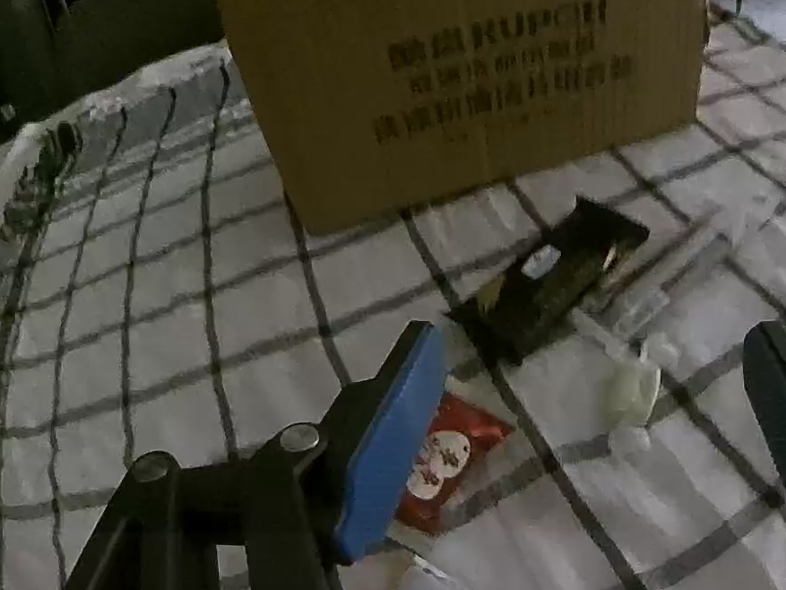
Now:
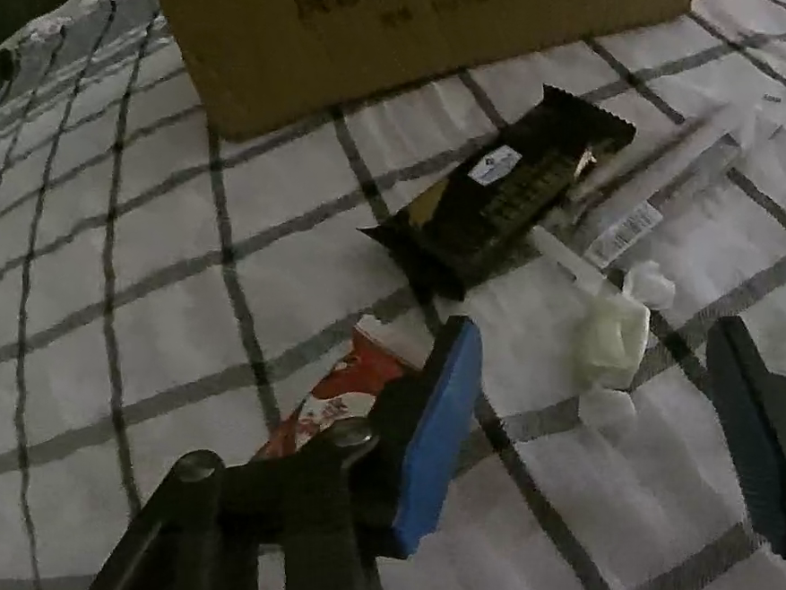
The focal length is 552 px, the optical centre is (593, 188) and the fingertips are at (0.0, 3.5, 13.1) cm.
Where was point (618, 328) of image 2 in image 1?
[637, 383]
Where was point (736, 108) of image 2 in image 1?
[728, 210]
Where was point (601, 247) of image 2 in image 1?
[624, 323]
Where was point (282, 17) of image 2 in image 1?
[362, 140]
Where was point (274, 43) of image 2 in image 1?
[355, 160]
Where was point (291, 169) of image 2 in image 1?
[372, 260]
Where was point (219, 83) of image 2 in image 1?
[305, 190]
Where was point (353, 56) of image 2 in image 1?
[418, 168]
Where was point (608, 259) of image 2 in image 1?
[629, 332]
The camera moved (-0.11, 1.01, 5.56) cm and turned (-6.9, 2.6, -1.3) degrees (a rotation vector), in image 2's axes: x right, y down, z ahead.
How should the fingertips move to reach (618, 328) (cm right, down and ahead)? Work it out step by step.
Match in image 1: (637, 383)
Lens distortion: too large to triangulate
Depth by eye: about 14.7 cm
Right of the camera = (x - centre x) * depth / focal length = (618 - 593) * 14.7 / 552 = 0.7 cm
Down from the camera = (y - centre y) * depth / focal length = (328 - 188) * 14.7 / 552 = 3.7 cm
Offset = (right, down, depth) - fingertips = (0.7, 3.7, 14.7) - (0.0, 3.5, 13.1) = (0.7, 0.2, 1.6) cm
Between the fingers? maybe
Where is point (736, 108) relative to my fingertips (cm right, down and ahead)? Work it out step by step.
Match in image 1: (728, 210)
Lens distortion: too large to triangulate
Depth by eye: about 19.6 cm
Right of the camera = (x - centre x) * depth / focal length = (736 - 593) * 19.6 / 552 = 5.1 cm
Down from the camera = (y - centre y) * depth / focal length = (108 - 188) * 19.6 / 552 = -2.8 cm
Offset = (right, down, depth) - fingertips = (5.1, -2.8, 19.6) - (0.0, 3.5, 13.1) = (5.1, -6.3, 6.5) cm
Between the fingers? no
